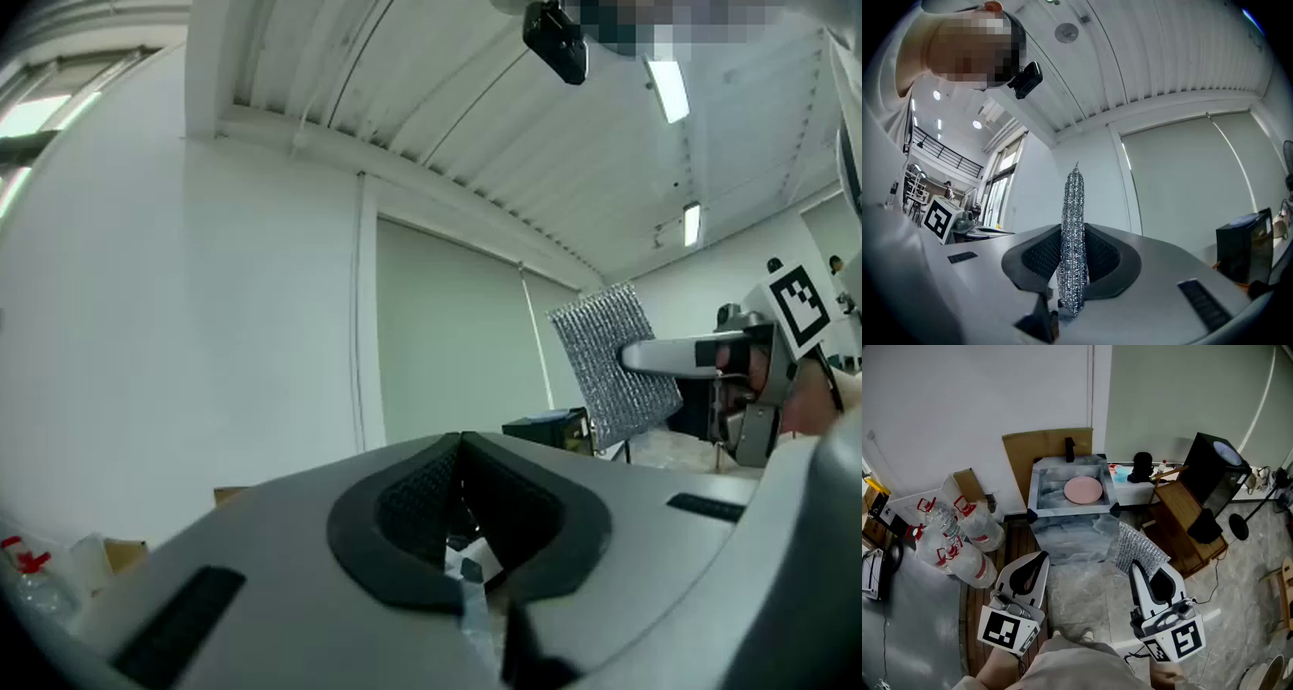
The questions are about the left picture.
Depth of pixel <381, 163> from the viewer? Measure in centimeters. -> 135.2
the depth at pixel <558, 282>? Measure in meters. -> 2.985
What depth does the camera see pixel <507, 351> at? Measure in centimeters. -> 195.8
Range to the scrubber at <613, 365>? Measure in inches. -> 6.7
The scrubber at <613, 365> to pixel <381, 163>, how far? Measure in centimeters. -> 182.5
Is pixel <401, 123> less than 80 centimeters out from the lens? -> no
